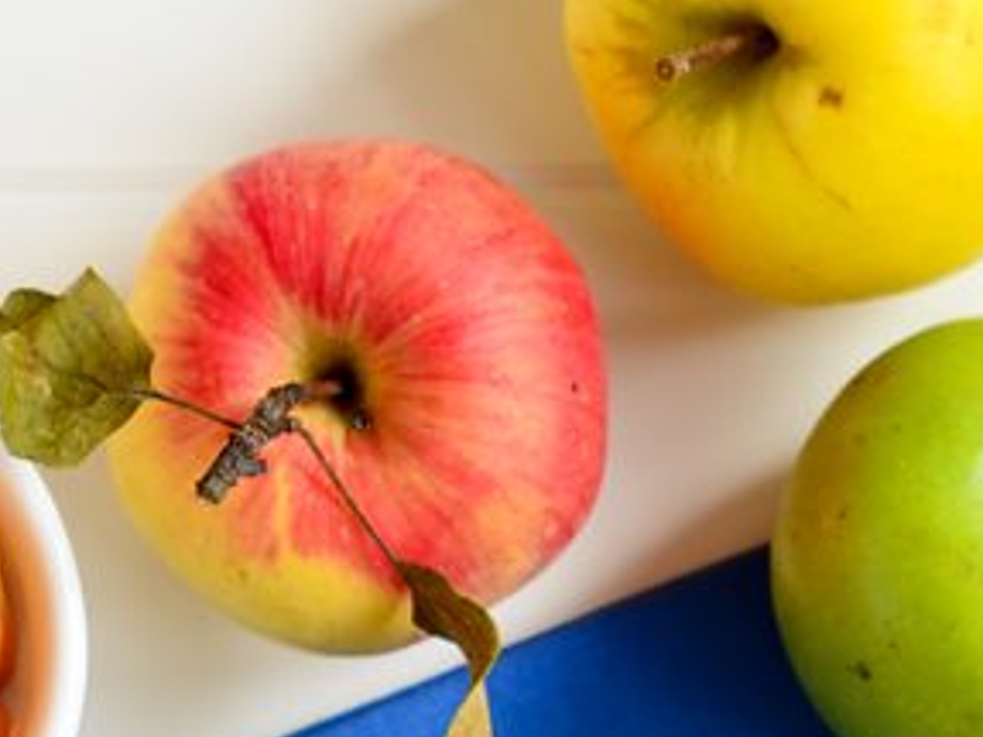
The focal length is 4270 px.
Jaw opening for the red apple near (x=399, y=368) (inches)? 2.9
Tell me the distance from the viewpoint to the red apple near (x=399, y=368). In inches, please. 24.5
